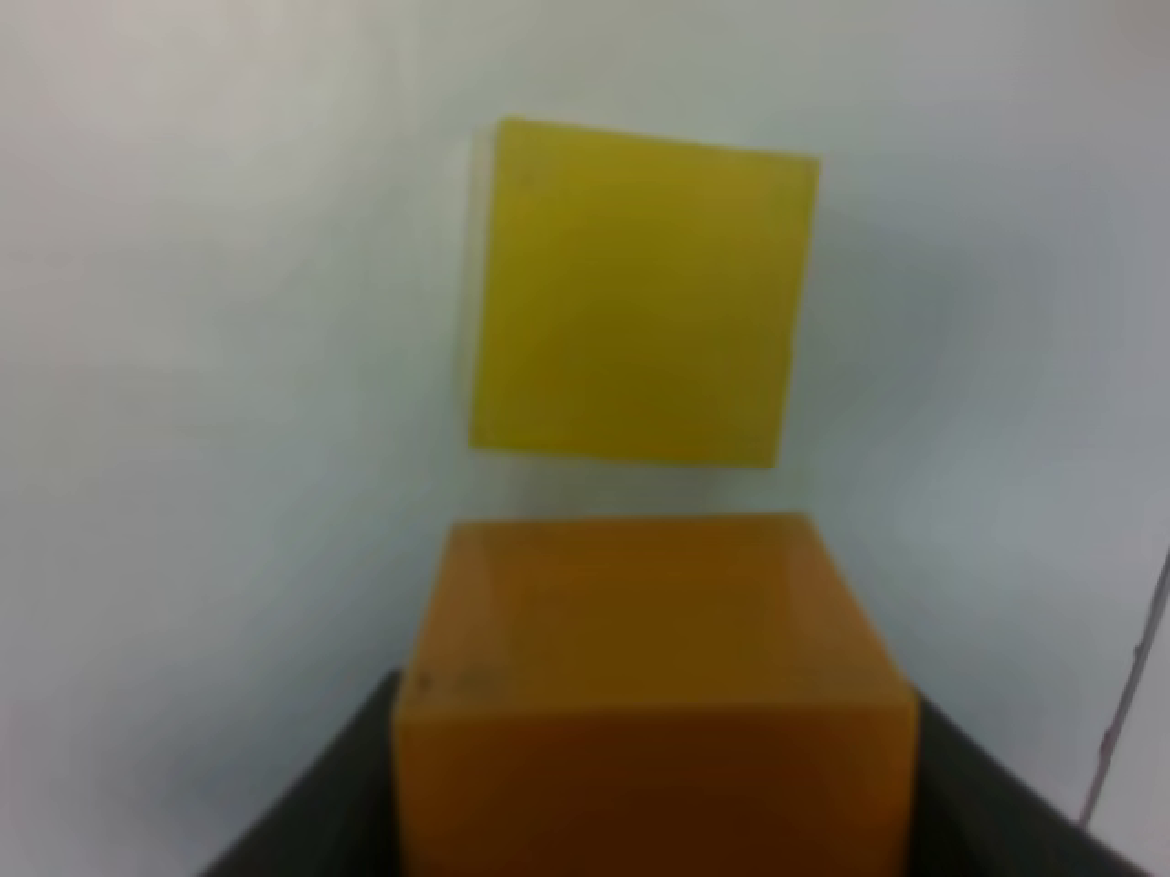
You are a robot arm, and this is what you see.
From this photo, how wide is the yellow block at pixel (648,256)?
39 millimeters
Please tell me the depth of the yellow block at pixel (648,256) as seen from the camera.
136 millimeters
